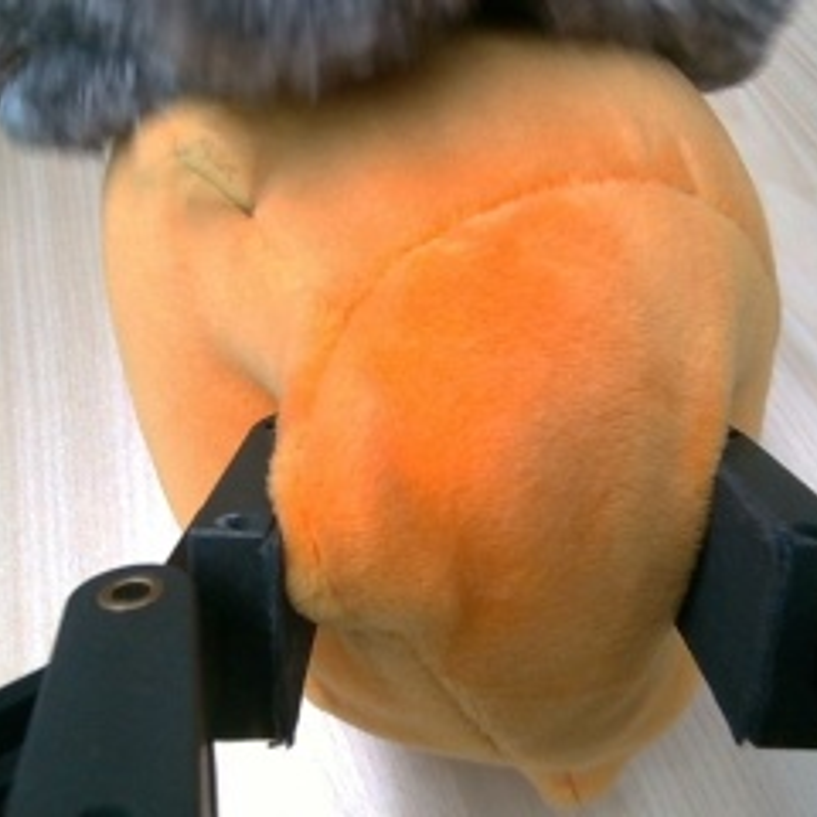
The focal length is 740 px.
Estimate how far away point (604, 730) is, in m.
0.090
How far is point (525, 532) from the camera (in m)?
0.074
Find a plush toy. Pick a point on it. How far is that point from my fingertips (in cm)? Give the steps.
Where the fingertips would meet: at (477, 451), depth: about 11.2 cm
Plush toy: at (440, 263), depth: about 7.3 cm
Ahead = object depth - fingertip depth = 7.3 - 11.2 = -3.9 cm
Right of the fingertips: about -0.7 cm
Down from the fingertips: about -2.1 cm
Straight-line distance = sqrt(ahead^2 + right^2 + down^2) = sqrt((-3.9)^2 + (-0.7)^2 + (-2.1)^2) = 4.5 cm
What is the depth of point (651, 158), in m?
0.077
